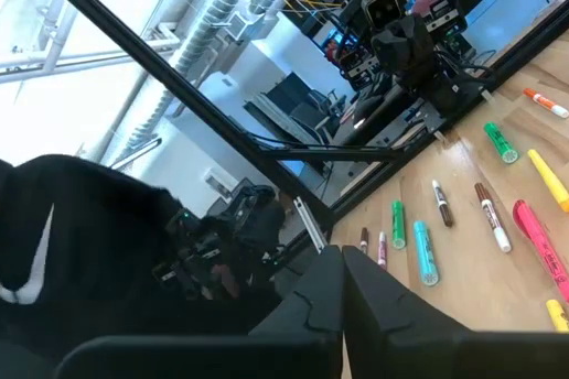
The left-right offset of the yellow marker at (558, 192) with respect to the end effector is 22.4 centimeters right.
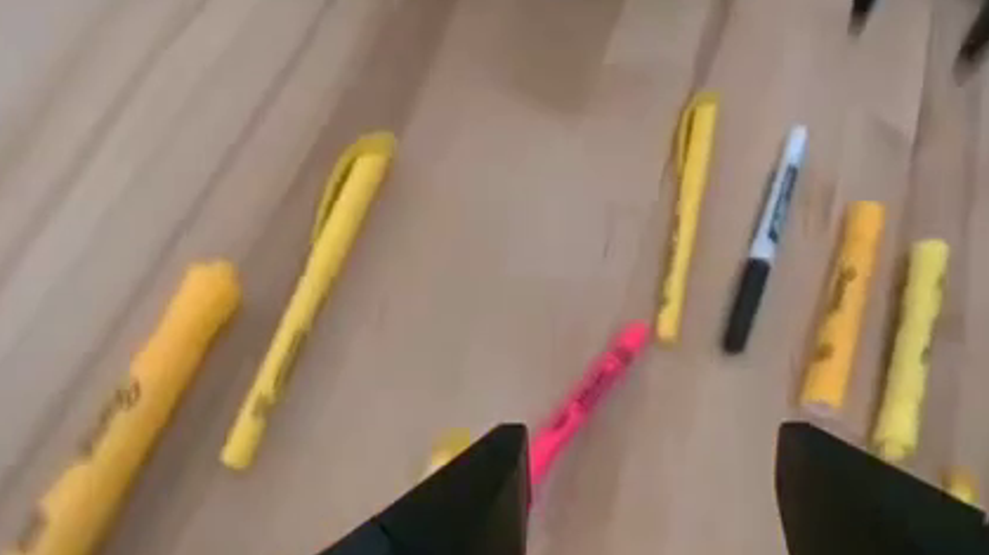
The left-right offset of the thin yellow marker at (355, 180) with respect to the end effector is 9.8 centimeters left.
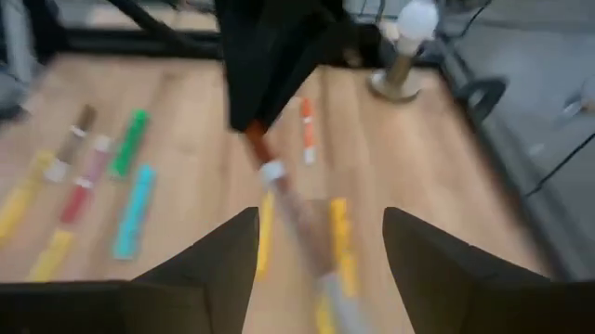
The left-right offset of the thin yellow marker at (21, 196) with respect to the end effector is 34.3 centimeters left.
